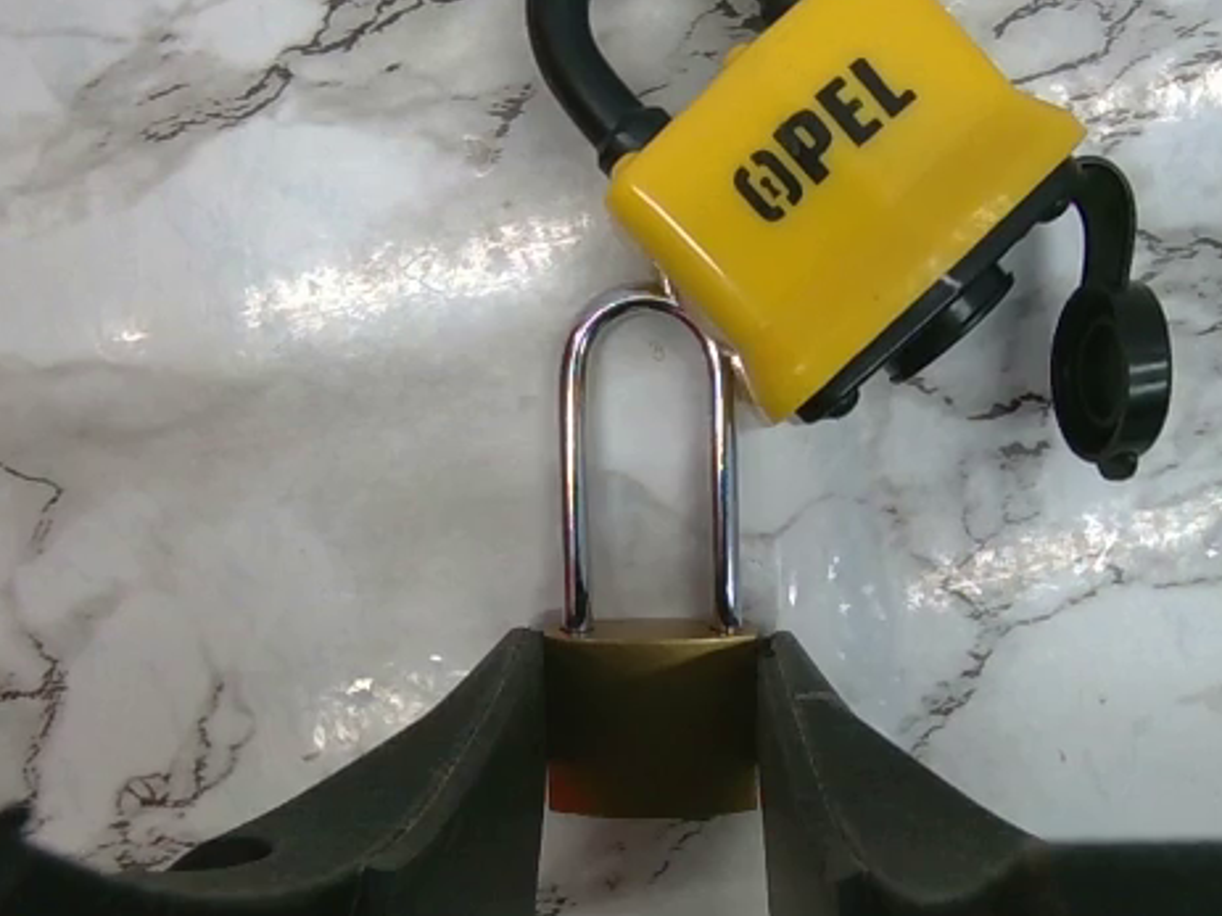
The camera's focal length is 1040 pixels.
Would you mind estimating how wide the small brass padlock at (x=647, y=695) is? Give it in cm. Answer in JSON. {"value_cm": 2.4}
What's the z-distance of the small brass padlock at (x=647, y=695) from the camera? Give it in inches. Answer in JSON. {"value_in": 5.5}
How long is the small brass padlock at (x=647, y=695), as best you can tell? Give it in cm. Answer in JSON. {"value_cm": 7.3}
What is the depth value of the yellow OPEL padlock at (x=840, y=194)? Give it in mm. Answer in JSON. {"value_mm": 114}
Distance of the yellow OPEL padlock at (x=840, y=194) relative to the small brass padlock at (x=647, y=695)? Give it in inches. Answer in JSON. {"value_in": 2.7}
